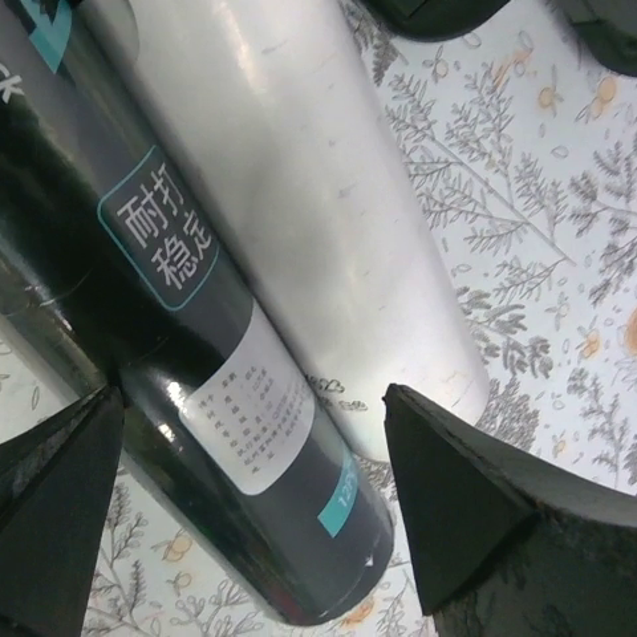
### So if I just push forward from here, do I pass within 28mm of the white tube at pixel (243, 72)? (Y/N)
N

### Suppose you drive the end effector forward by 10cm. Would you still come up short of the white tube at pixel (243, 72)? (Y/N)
N

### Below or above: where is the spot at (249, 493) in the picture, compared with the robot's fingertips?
below

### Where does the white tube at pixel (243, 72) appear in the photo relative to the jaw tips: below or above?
above

